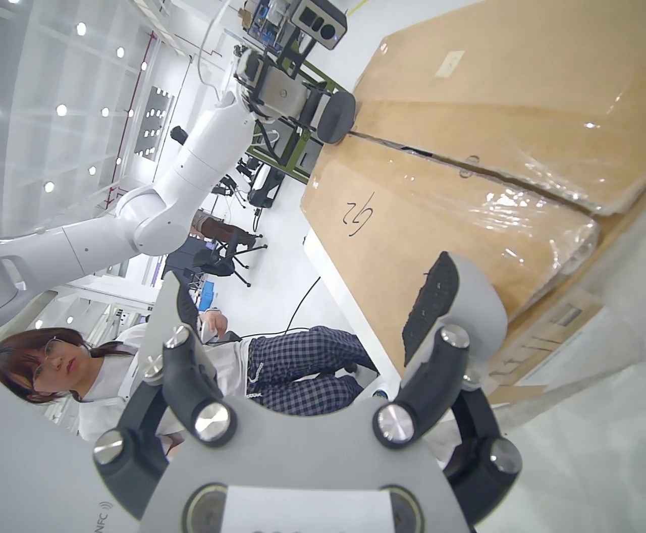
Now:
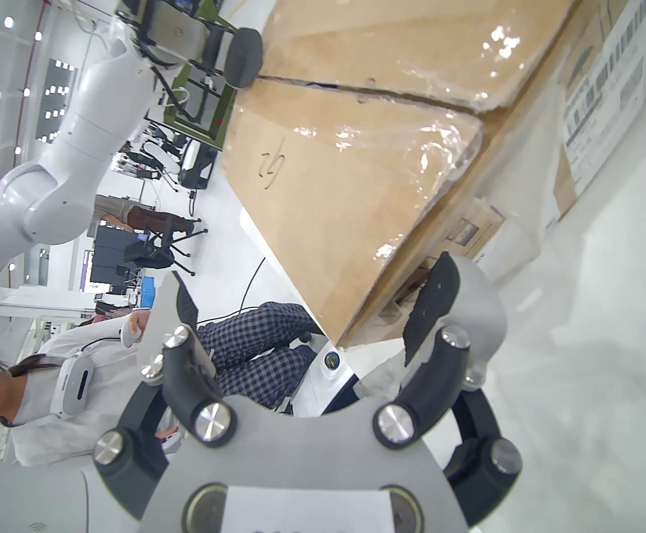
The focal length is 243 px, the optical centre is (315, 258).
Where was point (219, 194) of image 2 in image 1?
[282, 213]
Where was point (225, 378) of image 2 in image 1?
[270, 394]
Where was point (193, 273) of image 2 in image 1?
[248, 284]
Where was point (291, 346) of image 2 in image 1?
[337, 375]
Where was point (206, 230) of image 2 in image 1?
[265, 246]
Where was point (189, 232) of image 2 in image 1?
[250, 246]
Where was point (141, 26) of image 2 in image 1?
[254, 90]
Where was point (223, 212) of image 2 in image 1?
[283, 230]
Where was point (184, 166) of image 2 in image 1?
[254, 187]
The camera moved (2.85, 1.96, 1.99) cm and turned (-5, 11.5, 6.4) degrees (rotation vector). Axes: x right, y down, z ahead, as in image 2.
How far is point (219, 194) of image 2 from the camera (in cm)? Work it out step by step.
Match in image 1: (282, 213)
Lens distortion: small
Corrected for the turn = (282, 213) rotated by (5, -11.5, -6.4) degrees = (223, 195)
Shift in x = 223 - 219 = 4 px, too small to triangulate
Depth by eye ≈ 277.9 cm
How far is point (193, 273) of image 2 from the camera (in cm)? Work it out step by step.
Match in image 1: (248, 284)
Lens distortion: small
Corrected for the turn = (248, 284) rotated by (5, -11.5, -6.4) degrees = (195, 275)
Shift in x = 195 - 193 = 2 px, too small to triangulate
Depth by eye ≈ 297.7 cm
